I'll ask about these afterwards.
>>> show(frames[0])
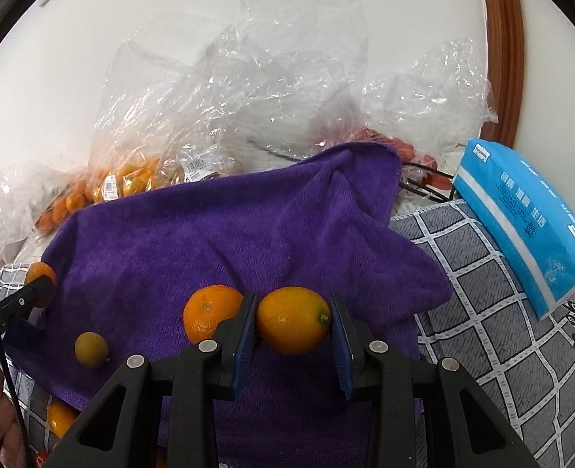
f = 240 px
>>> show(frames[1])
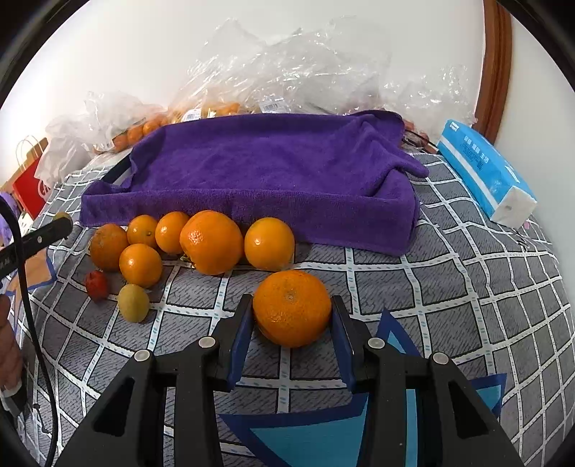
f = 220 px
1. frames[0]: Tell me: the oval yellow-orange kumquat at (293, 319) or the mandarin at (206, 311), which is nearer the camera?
The oval yellow-orange kumquat.
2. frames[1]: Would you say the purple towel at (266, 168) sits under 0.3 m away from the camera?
Yes.
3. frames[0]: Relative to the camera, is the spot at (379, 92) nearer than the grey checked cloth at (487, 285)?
No.
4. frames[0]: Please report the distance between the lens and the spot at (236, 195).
0.214 m.
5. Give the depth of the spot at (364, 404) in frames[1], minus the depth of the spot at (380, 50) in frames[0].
-0.173 m.
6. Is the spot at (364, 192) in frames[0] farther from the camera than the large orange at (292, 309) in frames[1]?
Yes.
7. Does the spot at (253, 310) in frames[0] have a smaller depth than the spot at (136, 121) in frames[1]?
Yes.
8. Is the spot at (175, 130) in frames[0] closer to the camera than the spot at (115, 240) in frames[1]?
No.
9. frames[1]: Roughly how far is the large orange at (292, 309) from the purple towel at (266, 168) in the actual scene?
0.175 m.
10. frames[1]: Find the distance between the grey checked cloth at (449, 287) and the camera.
0.121 m.
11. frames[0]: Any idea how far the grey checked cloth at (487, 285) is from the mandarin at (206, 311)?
0.178 m.
